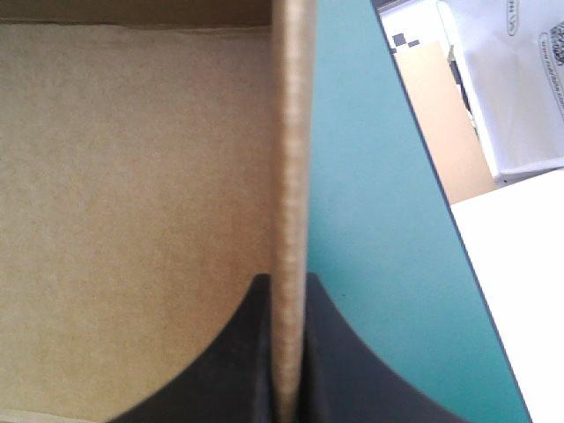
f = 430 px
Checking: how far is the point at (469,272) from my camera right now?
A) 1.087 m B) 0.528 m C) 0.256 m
C) 0.256 m
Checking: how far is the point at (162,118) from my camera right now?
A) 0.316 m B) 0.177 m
B) 0.177 m
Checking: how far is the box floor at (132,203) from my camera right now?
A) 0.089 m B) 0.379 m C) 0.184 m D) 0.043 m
C) 0.184 m
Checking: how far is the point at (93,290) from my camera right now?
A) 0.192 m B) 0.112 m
A) 0.192 m
